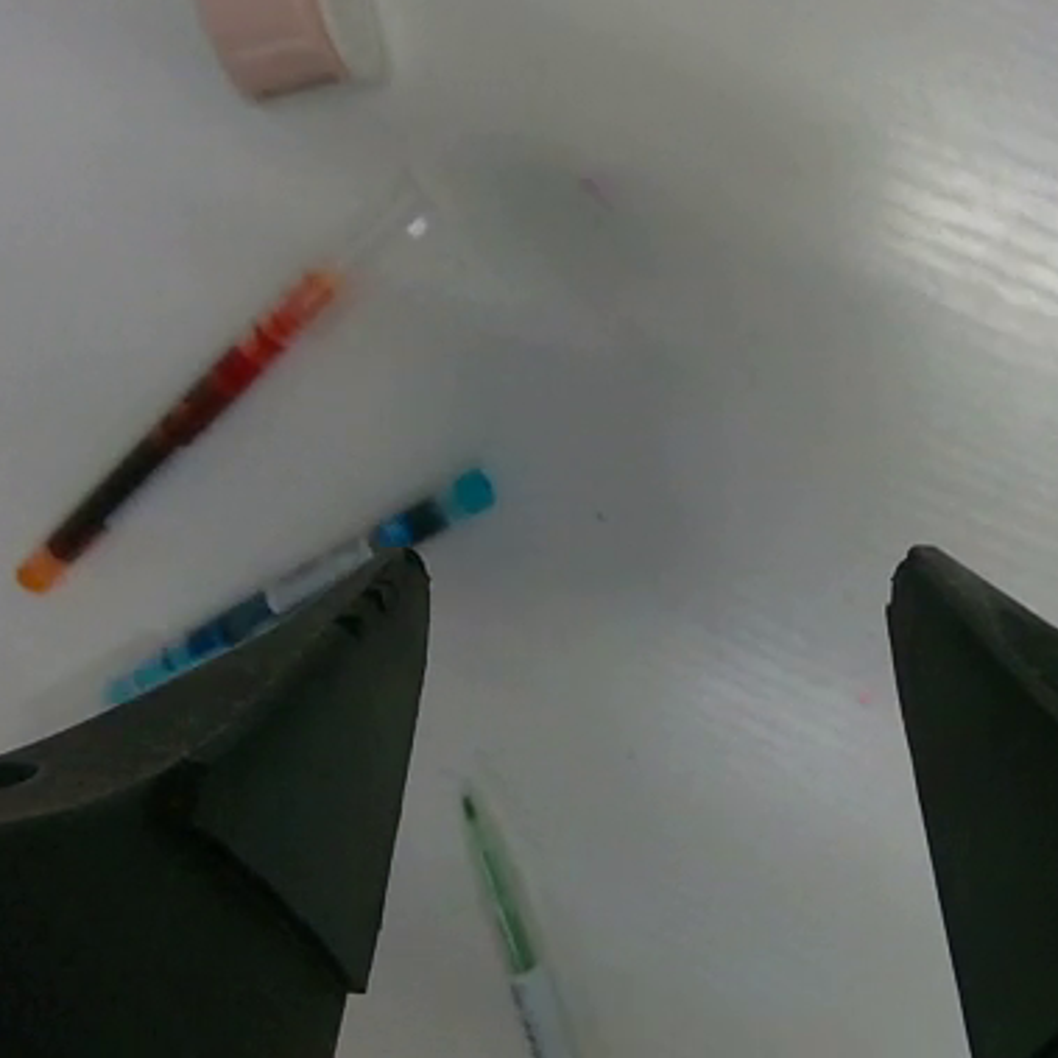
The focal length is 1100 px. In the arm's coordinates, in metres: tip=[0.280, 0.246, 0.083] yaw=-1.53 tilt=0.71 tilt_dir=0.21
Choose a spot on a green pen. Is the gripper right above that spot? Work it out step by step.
Green pen: at (531, 984)
Where the gripper would land: (723, 441)
Error right in the picture ~ -0.048 m
Error up in the picture ~ -0.137 m
Picture right, in the arm's axes = (cos(yaw), sin(yaw)) = (cos(-1.53), sin(-1.53)) = (0.041, -0.999)
Picture up, in the arm's axes = (-sin(yaw), cos(yaw)) = (0.999, 0.041)
Move = error right * picture right + error up * picture up = -0.048 * (0.041, -0.999) + (-0.137) * (0.999, 0.041) = (-0.139, 0.042) m
New position = tip + move = (0.280, 0.246) + (-0.139, 0.042) = (0.141, 0.288) m
Distance to move = sqrt((-0.139)**2 + 0.042**2) = 0.145 m
Lined up (within 0.02 m)? 0.145 >= 0.02, so no
